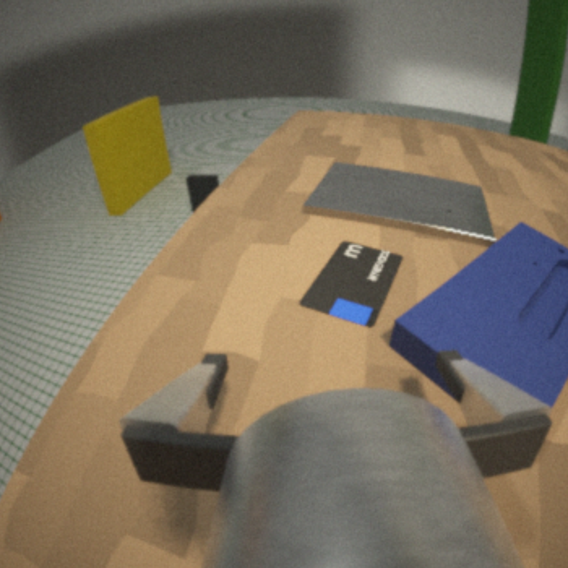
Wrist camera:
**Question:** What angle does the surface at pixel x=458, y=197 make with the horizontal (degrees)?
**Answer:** 0°

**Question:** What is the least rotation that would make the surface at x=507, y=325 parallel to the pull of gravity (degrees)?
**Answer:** 90°

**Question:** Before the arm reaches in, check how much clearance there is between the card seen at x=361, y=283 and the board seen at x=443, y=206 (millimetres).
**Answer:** 36 mm

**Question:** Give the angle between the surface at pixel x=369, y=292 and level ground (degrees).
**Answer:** 0°

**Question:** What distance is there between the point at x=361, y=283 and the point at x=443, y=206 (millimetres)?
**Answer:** 145 mm

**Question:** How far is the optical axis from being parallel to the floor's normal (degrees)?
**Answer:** 49°

